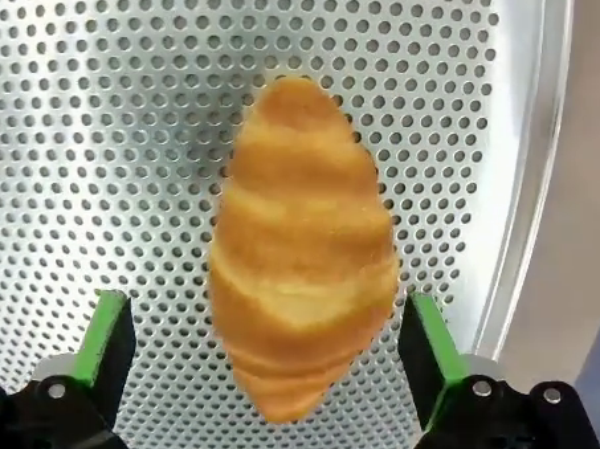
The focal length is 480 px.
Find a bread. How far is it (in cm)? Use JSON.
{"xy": [301, 257], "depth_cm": 14.4}
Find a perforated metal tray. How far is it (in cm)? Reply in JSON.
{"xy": [57, 60], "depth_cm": 16.4}
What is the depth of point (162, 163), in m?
0.179
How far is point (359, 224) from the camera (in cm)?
14.8
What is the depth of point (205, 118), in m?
0.174
